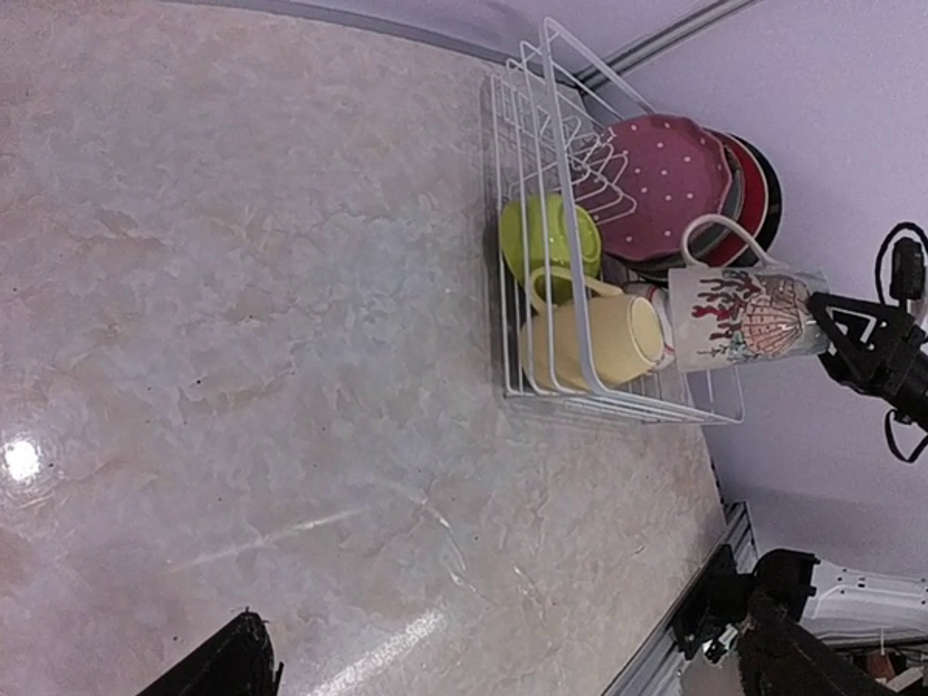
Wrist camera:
**Question:** Was the camera aimed too far right to have the mug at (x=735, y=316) centred?
A. no
B. yes
**Answer:** A. no

**Question:** If you push the mug toward the centre of the photo, on which side of it are you, left or right?
A. left
B. right
**Answer:** B. right

